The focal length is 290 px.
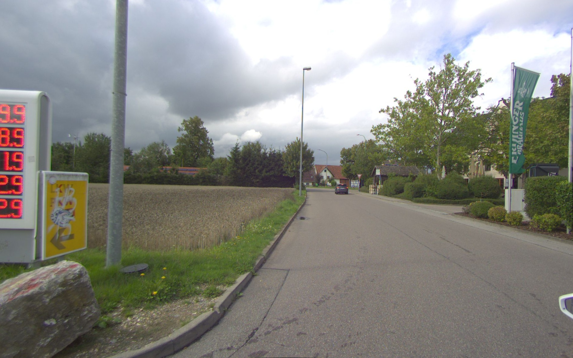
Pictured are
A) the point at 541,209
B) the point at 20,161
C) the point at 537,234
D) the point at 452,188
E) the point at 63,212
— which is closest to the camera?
the point at 63,212

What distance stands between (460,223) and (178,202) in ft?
37.0

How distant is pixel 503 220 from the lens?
11.5m

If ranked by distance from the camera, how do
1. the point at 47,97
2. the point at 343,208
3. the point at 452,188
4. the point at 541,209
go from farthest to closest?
the point at 452,188 > the point at 343,208 > the point at 541,209 > the point at 47,97

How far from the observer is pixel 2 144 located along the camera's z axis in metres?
4.19

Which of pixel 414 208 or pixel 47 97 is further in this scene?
pixel 414 208

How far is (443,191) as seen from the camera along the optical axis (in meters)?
23.4

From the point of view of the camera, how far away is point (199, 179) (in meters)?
56.5

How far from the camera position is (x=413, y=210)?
16799 mm

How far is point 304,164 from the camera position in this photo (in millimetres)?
53562

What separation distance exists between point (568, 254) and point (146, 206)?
39.3 ft

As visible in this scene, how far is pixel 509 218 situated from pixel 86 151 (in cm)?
6488

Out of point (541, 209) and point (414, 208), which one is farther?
point (414, 208)

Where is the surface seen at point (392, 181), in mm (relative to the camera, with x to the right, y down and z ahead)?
(10794, 46, 30656)

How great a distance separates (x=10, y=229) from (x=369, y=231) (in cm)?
835

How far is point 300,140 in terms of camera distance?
56535mm

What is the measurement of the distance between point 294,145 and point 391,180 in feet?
92.9

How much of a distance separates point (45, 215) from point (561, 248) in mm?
10311

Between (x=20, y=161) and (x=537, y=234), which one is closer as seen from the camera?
(x=20, y=161)

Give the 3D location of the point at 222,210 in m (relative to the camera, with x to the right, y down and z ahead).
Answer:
(-2.64, 1.13, 11.70)

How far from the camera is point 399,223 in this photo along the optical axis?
11.3m

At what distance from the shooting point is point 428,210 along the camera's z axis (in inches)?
659

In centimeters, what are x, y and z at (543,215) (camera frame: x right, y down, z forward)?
(867, 113, 1000)
